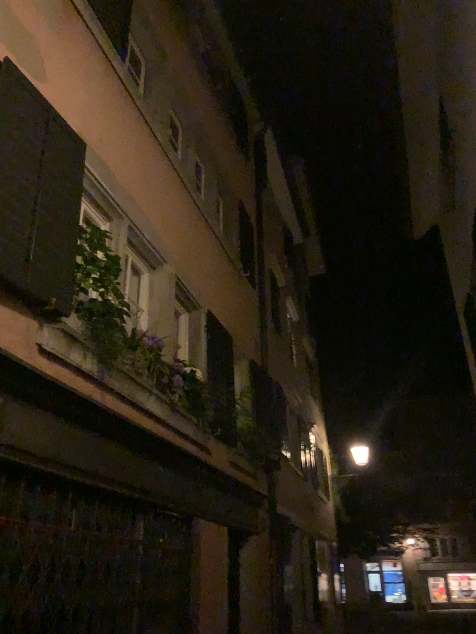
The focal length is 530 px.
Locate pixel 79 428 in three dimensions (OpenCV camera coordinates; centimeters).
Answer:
(-93, 70, 313)

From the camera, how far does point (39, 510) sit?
2.96 metres

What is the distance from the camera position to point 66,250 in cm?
319

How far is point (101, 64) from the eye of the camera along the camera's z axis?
15.1 ft

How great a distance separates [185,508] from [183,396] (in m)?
0.96

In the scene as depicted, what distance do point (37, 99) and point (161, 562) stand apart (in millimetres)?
3400

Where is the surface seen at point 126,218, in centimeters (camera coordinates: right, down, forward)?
(-95, -79, 454)

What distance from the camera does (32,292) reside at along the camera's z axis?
286 cm

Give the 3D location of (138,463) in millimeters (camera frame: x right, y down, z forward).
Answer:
(-700, 1090, 3779)

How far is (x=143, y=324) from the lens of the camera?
5.00 meters

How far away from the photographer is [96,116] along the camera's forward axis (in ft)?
13.6

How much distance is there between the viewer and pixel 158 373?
4.22m

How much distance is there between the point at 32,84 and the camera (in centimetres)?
326

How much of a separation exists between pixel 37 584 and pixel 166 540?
1.61 metres

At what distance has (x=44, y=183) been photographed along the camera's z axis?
3127 millimetres
